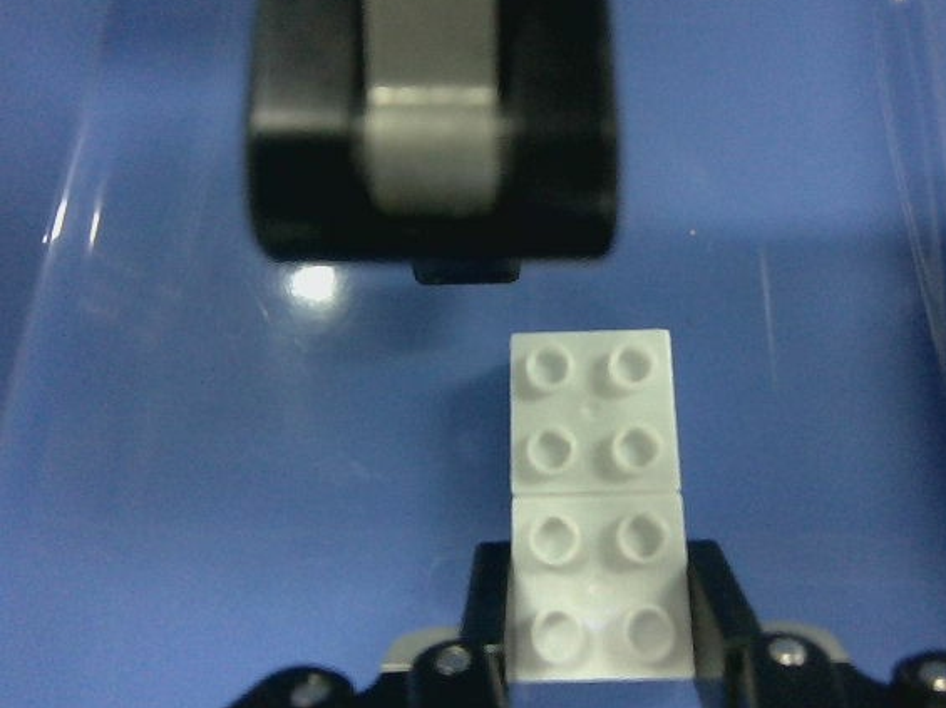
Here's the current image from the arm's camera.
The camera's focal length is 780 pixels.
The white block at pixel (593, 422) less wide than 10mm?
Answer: Nope
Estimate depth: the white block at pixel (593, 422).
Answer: I'd estimate 148mm.
